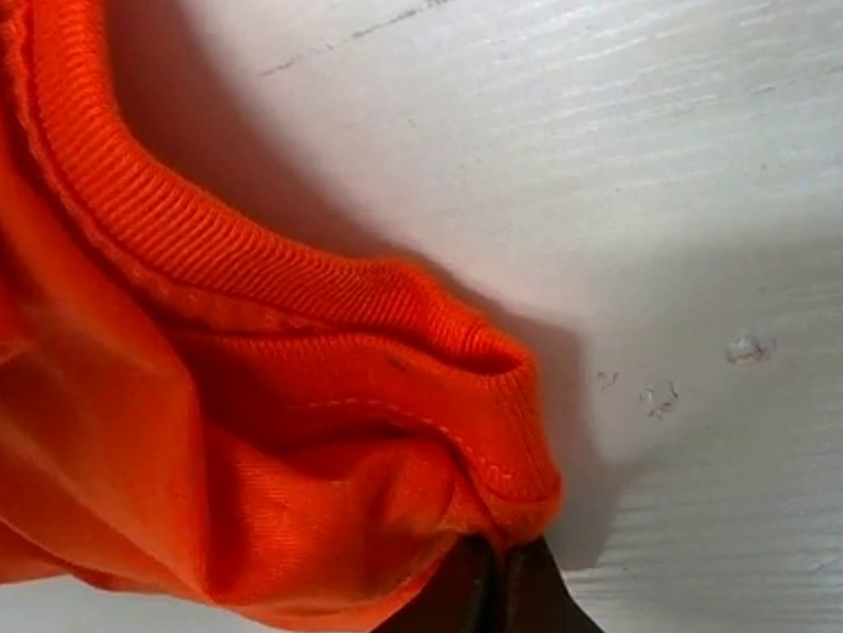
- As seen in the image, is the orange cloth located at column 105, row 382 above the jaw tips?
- Yes.
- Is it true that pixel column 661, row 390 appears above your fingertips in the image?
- Yes.
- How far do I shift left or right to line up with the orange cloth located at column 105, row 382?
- 5.4 centimeters to the left.
